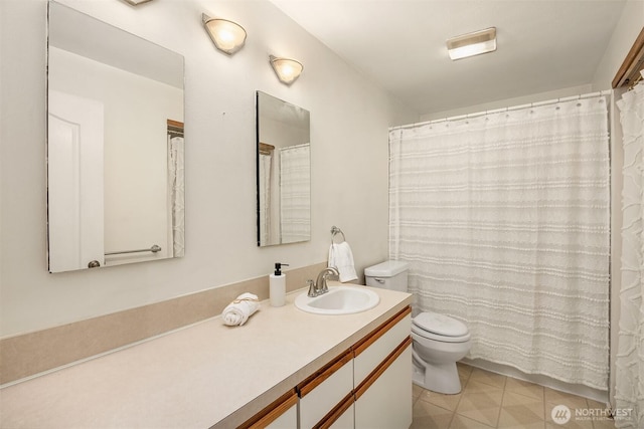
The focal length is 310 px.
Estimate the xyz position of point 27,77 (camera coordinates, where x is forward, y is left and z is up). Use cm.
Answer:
(87, 84, 39)

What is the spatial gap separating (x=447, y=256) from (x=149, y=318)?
7.25 feet

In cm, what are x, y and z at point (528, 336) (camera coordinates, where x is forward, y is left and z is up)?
(225, -152, -89)

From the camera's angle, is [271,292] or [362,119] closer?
[271,292]

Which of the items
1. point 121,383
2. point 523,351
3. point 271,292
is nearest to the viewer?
point 121,383

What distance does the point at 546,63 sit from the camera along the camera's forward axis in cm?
235

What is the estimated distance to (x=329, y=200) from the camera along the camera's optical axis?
208 cm

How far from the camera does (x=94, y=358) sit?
0.97 metres

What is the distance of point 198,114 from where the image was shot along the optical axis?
130 centimetres

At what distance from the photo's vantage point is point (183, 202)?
1.23m

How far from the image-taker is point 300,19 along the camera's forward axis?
5.86ft

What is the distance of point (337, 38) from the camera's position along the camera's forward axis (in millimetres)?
1990

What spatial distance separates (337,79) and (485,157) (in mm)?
1291

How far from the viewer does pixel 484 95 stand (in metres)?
3.00

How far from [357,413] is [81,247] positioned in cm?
115

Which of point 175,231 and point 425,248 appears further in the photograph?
point 425,248

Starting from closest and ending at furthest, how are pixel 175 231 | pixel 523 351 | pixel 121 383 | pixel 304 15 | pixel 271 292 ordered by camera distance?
pixel 121 383 → pixel 175 231 → pixel 271 292 → pixel 304 15 → pixel 523 351

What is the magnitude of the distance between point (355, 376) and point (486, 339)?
1.72 meters

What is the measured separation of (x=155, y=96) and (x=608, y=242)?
265 cm

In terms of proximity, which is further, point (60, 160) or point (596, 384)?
point (596, 384)

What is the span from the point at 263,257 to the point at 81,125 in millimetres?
923

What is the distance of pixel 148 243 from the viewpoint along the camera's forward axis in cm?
112

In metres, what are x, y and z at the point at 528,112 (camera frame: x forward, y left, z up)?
(2.22, -1.50, 0.74)
